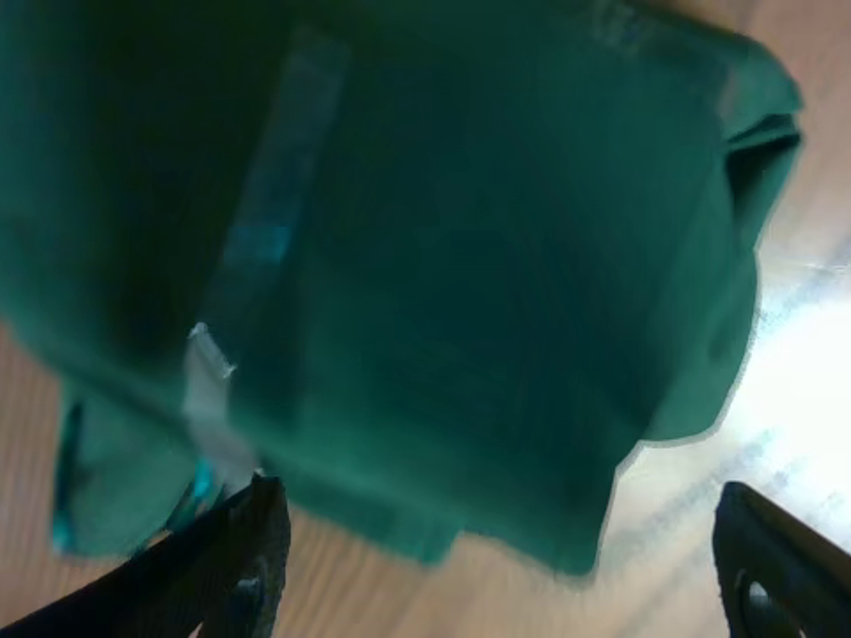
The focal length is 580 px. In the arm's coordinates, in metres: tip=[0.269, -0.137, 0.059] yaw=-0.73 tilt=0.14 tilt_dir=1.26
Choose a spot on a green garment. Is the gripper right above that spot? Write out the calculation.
Green garment: pixel (509, 311)
Spot straight below the gripper: (508, 450)
Gap right in the image ~ 0.000 m
Gap up in the image ~ 0.028 m
Image right, in the arm's axes = (cos(yaw), sin(yaw)) = (cos(-0.73), sin(-0.73)) = (0.745, -0.667)
Image up, in the arm's axes = (-sin(yaw), cos(yaw)) = (0.667, 0.745)
Move = gap right * image right + gap up * image up = 0.000 * (0.745, -0.667) + 0.028 * (0.667, 0.745) = (0.019, 0.021) m
Target = tip + move = (0.269, -0.137) + (0.019, 0.021) = (0.288, -0.116) m
Distance to move = sqrt(0.019**2 + 0.021**2) = 0.028 m
Lined up (within 0.02 m)? 0.028 >= 0.02, so no
